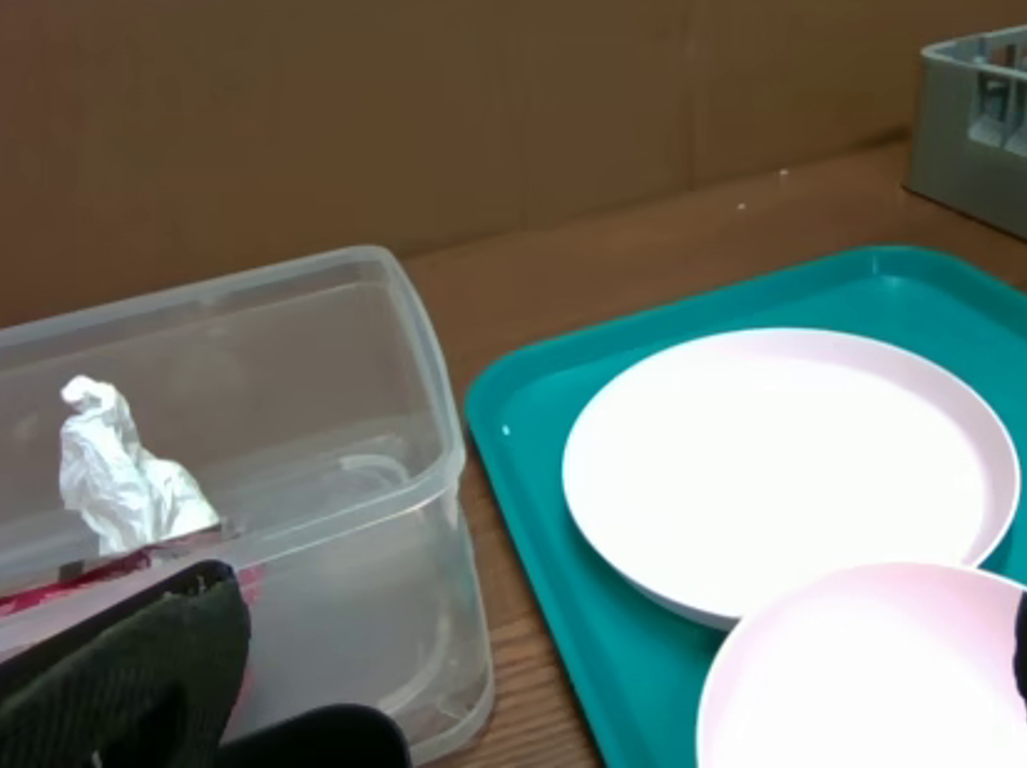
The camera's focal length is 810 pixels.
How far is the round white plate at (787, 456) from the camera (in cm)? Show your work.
Physical size ~ 18.3 cm
Opposite edges: (576, 518), (990, 412)
Apparent size = sqrt((990 - 576)**2 + (518 - 412)**2) = 427 px
Depth = focal length * physical size / apparent size = 810 * 18.3 / 427 = 34.7 cm
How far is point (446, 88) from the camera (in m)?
0.564
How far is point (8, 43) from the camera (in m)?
0.467
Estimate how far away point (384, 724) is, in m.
0.223
